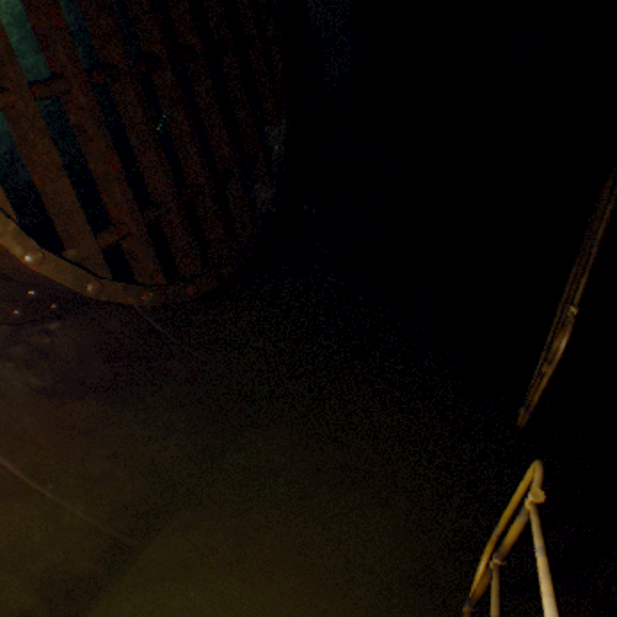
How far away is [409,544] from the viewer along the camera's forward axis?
3.44m

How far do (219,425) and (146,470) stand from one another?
0.50m

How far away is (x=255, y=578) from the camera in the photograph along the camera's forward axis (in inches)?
128

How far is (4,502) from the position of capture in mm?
3276

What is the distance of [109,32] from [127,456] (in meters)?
2.30

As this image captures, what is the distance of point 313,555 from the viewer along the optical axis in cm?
336

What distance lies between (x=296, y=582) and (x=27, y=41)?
15.3 feet

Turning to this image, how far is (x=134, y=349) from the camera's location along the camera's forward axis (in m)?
4.11

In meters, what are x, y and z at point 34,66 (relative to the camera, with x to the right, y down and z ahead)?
(-2.17, -1.99, 5.05)

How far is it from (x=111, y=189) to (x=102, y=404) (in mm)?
1419

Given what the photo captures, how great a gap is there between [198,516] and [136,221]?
5.62 ft

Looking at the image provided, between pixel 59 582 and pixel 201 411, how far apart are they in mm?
1191

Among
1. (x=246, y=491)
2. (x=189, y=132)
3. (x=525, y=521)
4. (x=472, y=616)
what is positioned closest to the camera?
(x=525, y=521)

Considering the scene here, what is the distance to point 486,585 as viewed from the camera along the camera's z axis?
9.06 feet

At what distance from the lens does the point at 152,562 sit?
10.8 ft

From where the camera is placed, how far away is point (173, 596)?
315 cm

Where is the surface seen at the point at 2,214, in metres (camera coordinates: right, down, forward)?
(-1.18, -0.38, 2.50)

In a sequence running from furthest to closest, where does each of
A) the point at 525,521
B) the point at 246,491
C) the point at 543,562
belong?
the point at 246,491 > the point at 525,521 > the point at 543,562

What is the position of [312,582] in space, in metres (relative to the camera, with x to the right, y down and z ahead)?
(0.05, 1.50, 3.24)

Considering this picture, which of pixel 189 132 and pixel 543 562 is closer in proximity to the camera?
pixel 543 562

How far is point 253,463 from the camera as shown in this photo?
3.81 meters

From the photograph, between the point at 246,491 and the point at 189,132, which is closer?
the point at 189,132

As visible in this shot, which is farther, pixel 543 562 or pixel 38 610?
pixel 38 610
